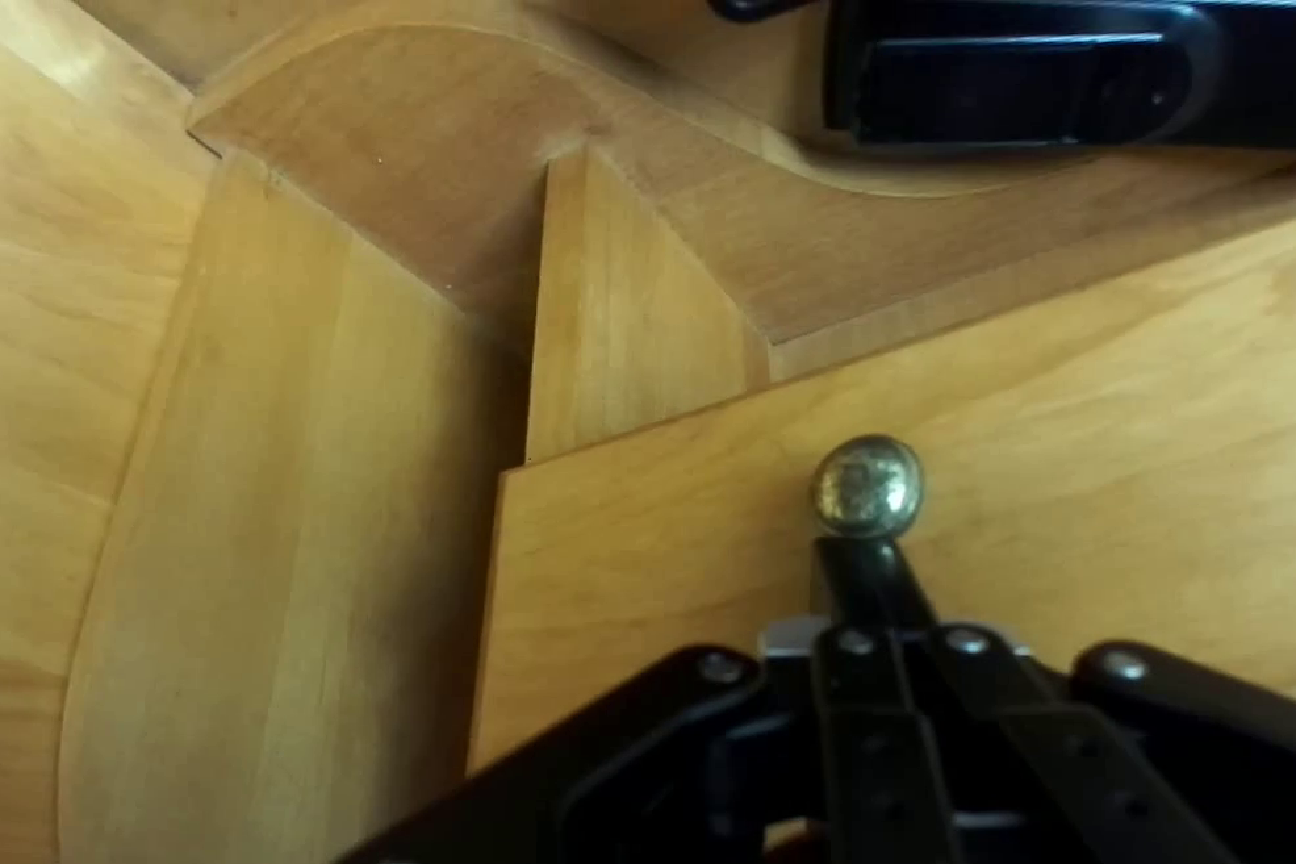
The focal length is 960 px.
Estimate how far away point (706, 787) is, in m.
0.12
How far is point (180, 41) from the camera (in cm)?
30.7
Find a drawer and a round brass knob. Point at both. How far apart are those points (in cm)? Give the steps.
Drawer: at (684, 552), depth ≈ 20.5 cm
Round brass knob: at (866, 487), depth ≈ 18.0 cm
Gap across the image ≈ 3.7 cm
Depth gap = 20.5 − 18.0 = 2.5 cm
Total distance = √(gap across the image² + depth gap²) = √(3.7² + 2.5²) = 4.5 cm
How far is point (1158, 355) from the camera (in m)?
0.17
